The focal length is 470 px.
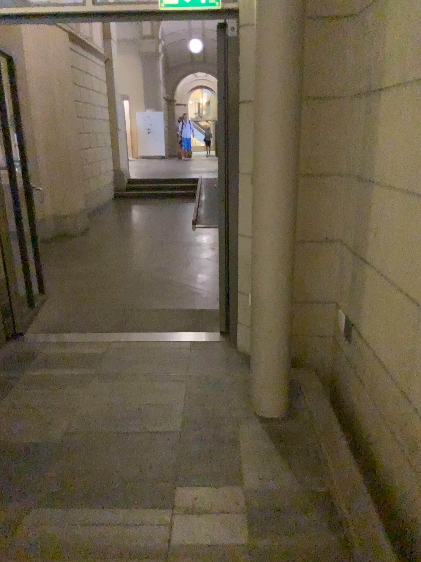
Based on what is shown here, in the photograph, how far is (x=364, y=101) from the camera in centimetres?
234

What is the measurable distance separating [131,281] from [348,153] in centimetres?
280

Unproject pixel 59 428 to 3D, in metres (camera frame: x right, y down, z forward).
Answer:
(-0.79, 0.80, 2.44)

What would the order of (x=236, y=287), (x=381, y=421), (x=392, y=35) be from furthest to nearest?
(x=236, y=287)
(x=381, y=421)
(x=392, y=35)

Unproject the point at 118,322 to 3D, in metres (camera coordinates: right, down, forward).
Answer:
(-0.74, 0.39, 3.78)

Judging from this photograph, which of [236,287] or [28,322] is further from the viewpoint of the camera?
[28,322]

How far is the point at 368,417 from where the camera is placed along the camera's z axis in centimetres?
227

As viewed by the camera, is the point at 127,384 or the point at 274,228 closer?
the point at 274,228

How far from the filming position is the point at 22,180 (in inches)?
145

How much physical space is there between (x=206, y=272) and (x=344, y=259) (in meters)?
2.43

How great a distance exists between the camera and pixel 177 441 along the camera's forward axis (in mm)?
2328

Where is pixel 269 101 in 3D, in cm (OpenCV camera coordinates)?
(26, -76, 204)

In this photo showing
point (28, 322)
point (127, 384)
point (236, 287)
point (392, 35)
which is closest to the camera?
point (392, 35)

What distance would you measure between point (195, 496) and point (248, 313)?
131 cm

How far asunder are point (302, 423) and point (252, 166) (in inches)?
57.1

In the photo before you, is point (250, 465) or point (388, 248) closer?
point (388, 248)

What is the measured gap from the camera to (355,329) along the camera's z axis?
98.4 inches

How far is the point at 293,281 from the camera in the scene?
2.99 meters

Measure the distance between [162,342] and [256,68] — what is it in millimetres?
1945

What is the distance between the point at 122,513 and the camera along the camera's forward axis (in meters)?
1.89

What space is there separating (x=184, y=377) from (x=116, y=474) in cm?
90

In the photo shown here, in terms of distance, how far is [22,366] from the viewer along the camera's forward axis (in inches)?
121

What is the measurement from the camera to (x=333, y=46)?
2.49m
